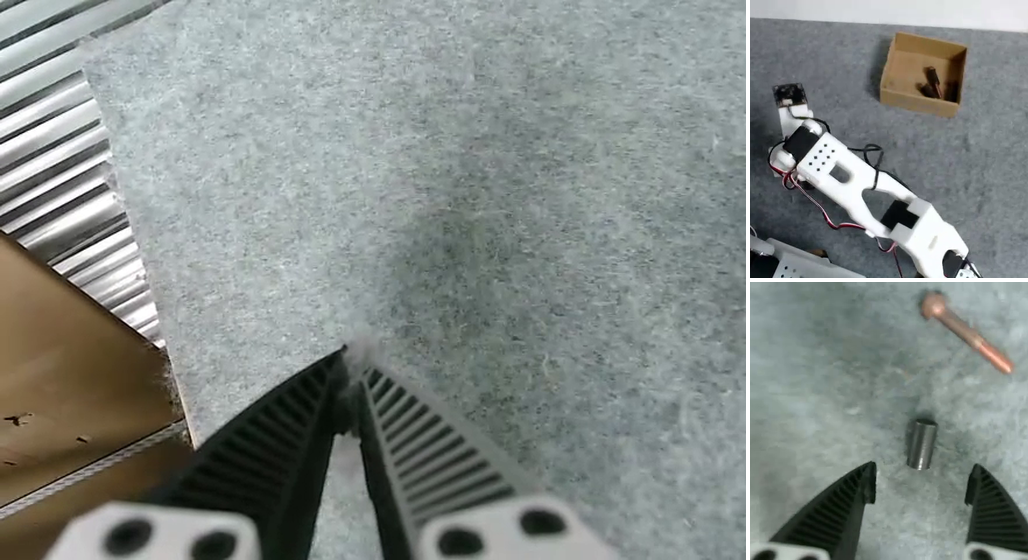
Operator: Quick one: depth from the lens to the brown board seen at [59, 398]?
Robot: 55.9 centimeters
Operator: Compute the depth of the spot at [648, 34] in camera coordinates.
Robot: 27.9 centimeters
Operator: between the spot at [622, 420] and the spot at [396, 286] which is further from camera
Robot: The spot at [396, 286]
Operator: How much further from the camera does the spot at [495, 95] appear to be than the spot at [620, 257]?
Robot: 5.2 centimeters
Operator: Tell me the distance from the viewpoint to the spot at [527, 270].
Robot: 23.8 centimeters
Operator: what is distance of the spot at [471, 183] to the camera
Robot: 26.3 centimeters
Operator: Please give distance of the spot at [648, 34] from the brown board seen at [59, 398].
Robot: 61.1 centimeters
